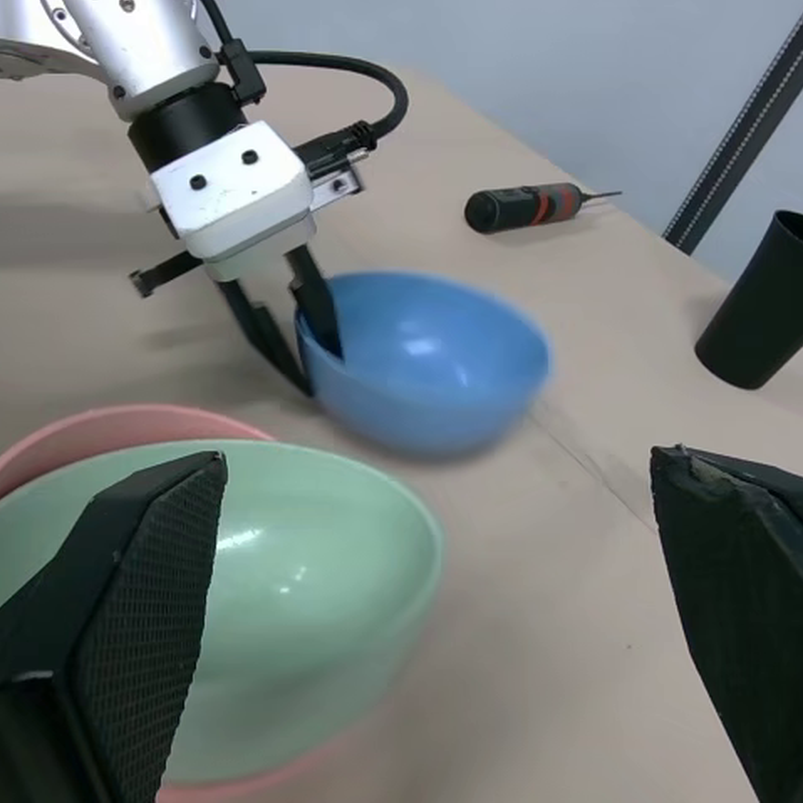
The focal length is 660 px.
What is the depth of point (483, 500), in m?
0.342
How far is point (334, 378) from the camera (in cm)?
31.4
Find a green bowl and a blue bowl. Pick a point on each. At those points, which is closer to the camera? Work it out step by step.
Green bowl: pixel (329, 552), depth ≈ 25.3 cm
Blue bowl: pixel (445, 366), depth ≈ 38.2 cm
Compare the depths: 25.3 < 38.2
Closer to the camera: green bowl
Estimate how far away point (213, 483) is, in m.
0.097
